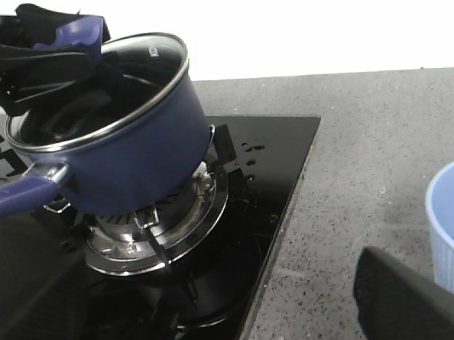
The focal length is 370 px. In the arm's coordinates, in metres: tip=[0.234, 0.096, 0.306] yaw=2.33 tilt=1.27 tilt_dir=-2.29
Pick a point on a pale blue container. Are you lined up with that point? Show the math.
Pale blue container: pixel (451, 221)
Spot straight below the gripper: below the image
Gap right in the image ≈ 0.114 m
Gap up in the image ≈ 0.091 m
Image right, in the arm's axes = (cos(yaw), sin(yaw)) = (cos(2.33), sin(2.33)) = (-0.688, 0.725)
Image up, in the arm's axes = (-sin(yaw), cos(yaw)) = (-0.725, -0.688)
Move = gap right × image right + gap up × image up = 0.114 × (-0.688, 0.725) + 0.091 × (-0.725, -0.688) = (-0.144, 0.020) m
New position = tip + move = (0.234, 0.096) + (-0.144, 0.020) = (0.090, 0.116) m
Distance to move = √((-0.144)² + 0.020²) = 0.145 m
Lined up (within 0.02 m)? 0.145 ≥ 0.02, so no
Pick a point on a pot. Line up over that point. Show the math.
Pot: pixel (131, 160)
Spot straight below the gripper: below the image
Gap right in the image ≈ -0.082 m
Gap up in the image ≈ 0.151 m
Image right, in the arm's axes = (cos(yaw), sin(yaw)) = (cos(2.33), sin(2.33)) = (-0.688, 0.725)
Image up, in the arm's axes = (-sin(yaw), cos(yaw)) = (-0.725, -0.688)
Move = gap right × image right + gap up × image up = -0.082 × (-0.688, 0.725) + 0.151 × (-0.725, -0.688) = (-0.053, -0.163) m
New position = tip + move = (0.234, 0.096) + (-0.053, -0.163) = (0.181, -0.067) m
Distance to move = √((-0.053)² + (-0.163)²) = 0.171 m
Lined up before moving (within 0.02 m)? 0.171 ≥ 0.02, so no
